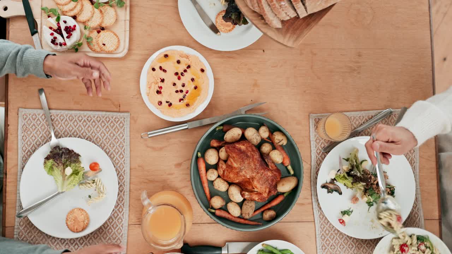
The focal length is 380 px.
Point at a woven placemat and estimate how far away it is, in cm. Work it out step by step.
Position in the image: (93, 133)
Edges: (72, 111), (87, 245)
Span in the image = sqrt((87 - 72)**2 + (245 - 111)**2) = 135 px
True span ~ 36.6 cm
Depth = focal length * true span / span in the image = 380 * 36.6 / 135 = 103.0 cm
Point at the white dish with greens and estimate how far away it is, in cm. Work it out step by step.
Position in the image: (361, 189)
Edges: (317, 180), (414, 199)
Span in the image = sqrt((414 - 317)**2 + (199 - 180)**2) = 99 px
True span ~ 26.8 cm
Depth = focal length * true span / span in the image = 380 * 26.8 / 99 = 102.9 cm
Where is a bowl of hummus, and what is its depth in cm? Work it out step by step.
Position in the image: (177, 83)
Edges: (177, 46), (177, 120)
Span in the image = 120 - 46 = 74 px
True span ~ 20.3 cm
Depth = focal length * true span / span in the image = 380 * 20.3 / 74 = 104.2 cm
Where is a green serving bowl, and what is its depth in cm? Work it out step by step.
Position in the image: (224, 194)
Edges: (202, 136), (291, 208)
Span in the image = sqrt((291 - 202)**2 + (208 - 136)**2) = 114 px
True span ~ 30.6 cm
Depth = focal length * true span / span in the image = 380 * 30.6 / 114 = 102.0 cm
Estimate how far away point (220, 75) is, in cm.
106.6
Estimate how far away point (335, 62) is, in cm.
108.0
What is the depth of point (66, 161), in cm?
97.9
